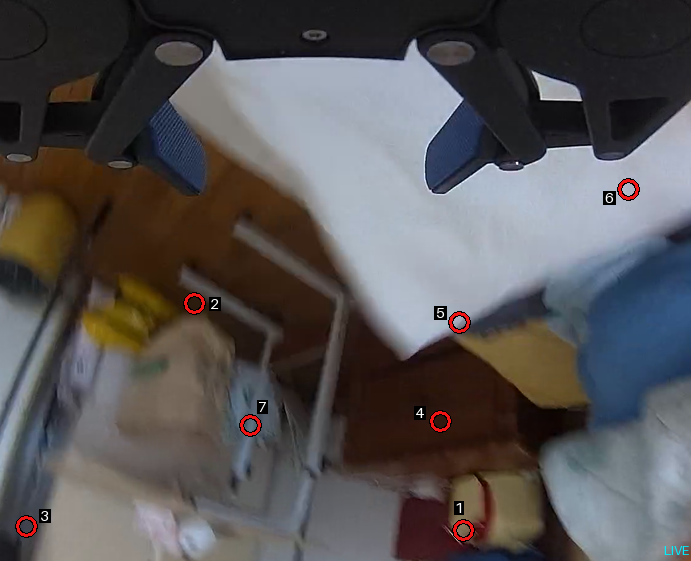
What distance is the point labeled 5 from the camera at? Around 541 mm.
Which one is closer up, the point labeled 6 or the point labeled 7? The point labeled 6.
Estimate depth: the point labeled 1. Around 795 mm.
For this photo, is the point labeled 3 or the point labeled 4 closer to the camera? The point labeled 4.
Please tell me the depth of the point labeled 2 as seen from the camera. Around 1380 mm.
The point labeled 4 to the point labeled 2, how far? Around 869 mm.
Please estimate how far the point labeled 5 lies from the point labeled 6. Around 256 mm.
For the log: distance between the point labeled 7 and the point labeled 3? Around 809 mm.
